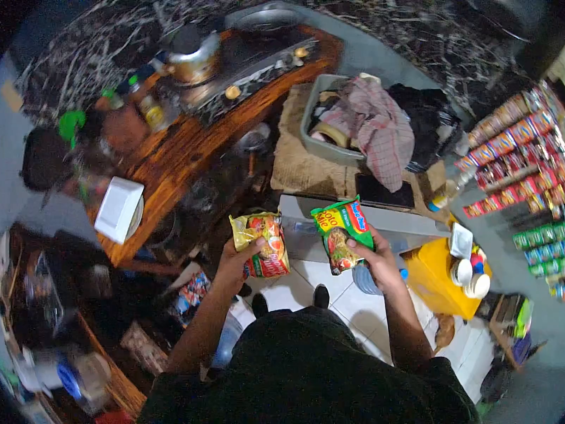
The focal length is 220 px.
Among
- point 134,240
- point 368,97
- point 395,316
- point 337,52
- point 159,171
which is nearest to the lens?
point 395,316

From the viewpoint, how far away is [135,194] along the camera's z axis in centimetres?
58.4

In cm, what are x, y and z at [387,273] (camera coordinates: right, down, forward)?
(18.8, 11.1, 34.7)

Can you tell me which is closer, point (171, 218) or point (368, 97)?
point (368, 97)

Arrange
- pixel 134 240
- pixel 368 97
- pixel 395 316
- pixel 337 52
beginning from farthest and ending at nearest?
pixel 337 52 → pixel 134 240 → pixel 368 97 → pixel 395 316

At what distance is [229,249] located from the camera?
40.1 cm

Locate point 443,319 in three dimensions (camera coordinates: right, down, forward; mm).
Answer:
(1378, 918, 1309)

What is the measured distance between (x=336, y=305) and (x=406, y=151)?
1.232 m

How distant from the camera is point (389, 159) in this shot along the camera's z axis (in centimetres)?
42.6

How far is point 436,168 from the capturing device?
0.551 meters

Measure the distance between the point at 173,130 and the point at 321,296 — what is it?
1354 millimetres

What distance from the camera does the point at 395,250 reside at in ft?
4.243

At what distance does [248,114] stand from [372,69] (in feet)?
2.325

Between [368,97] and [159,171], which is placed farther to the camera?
[159,171]

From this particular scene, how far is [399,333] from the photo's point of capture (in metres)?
0.346

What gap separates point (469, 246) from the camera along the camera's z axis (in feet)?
3.301

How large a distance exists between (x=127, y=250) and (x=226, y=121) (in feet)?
1.902

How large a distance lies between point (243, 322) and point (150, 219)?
1.077m

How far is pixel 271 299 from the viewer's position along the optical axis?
138.2 cm

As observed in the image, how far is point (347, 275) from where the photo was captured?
1.453m

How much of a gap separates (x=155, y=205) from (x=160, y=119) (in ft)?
1.245

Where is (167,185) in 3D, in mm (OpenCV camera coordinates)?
(-401, -94, 676)
